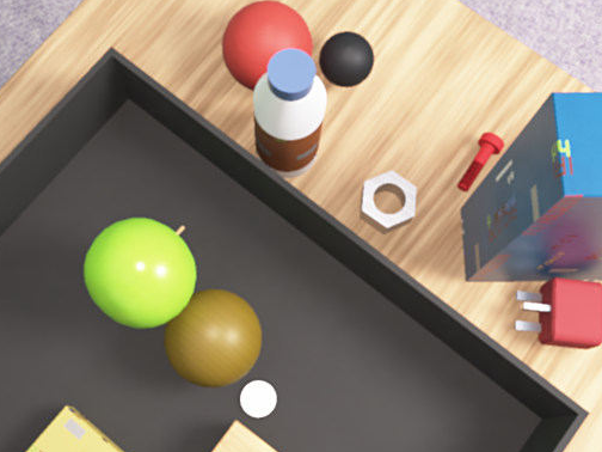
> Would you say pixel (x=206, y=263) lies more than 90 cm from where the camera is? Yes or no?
no
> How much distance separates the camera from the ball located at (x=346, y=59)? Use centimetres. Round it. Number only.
61
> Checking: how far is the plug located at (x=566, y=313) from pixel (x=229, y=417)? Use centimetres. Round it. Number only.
25
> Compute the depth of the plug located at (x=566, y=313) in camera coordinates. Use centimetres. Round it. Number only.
58
